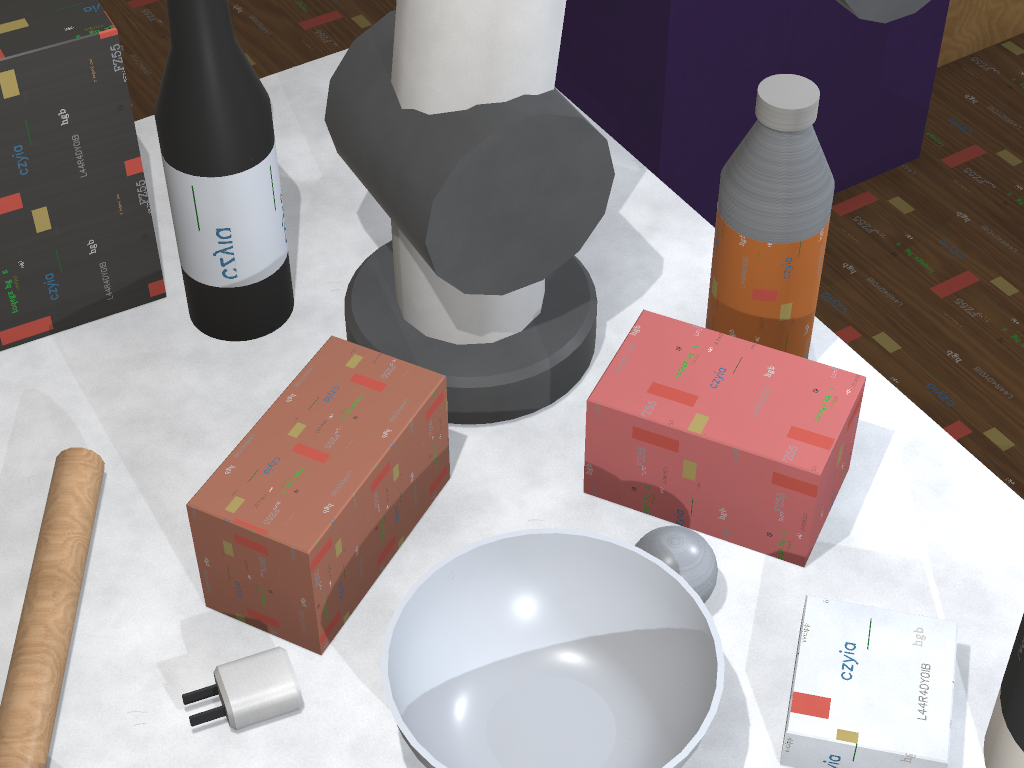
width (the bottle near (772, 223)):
5.6 cm.
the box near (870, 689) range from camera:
78.4 cm.
